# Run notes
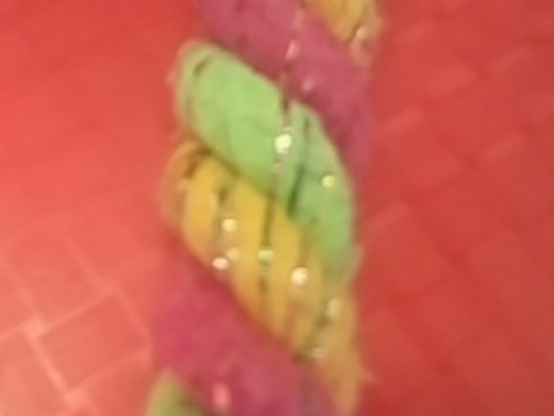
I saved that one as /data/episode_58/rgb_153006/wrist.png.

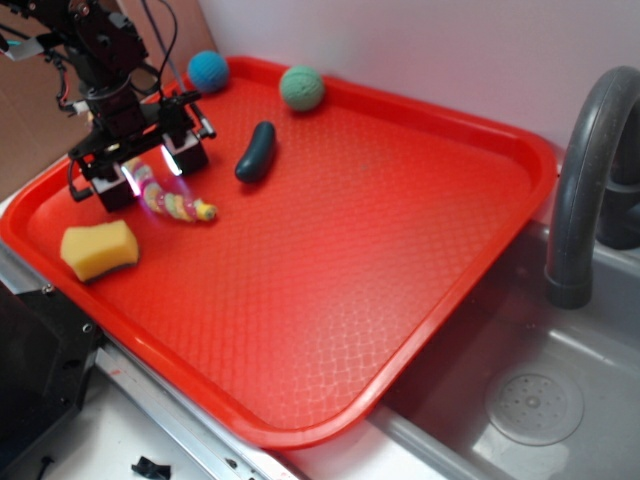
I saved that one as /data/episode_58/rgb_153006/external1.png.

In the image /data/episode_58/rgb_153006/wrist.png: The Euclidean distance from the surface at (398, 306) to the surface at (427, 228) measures 1 cm.
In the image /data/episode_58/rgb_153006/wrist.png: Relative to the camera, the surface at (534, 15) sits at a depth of 9 cm.
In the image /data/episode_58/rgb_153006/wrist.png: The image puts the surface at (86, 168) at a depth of 7 cm.
